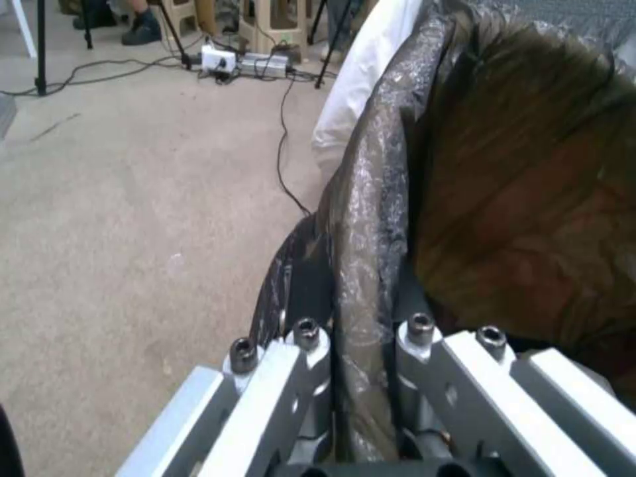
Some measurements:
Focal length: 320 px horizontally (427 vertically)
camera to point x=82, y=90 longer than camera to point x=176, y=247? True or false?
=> True.
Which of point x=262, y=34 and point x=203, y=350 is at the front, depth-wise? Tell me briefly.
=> Closer: point x=203, y=350
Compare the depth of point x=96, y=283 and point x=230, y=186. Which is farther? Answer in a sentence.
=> My answer is point x=230, y=186.
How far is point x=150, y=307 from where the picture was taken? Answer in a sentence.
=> Point x=150, y=307 sits about 677 mm away.
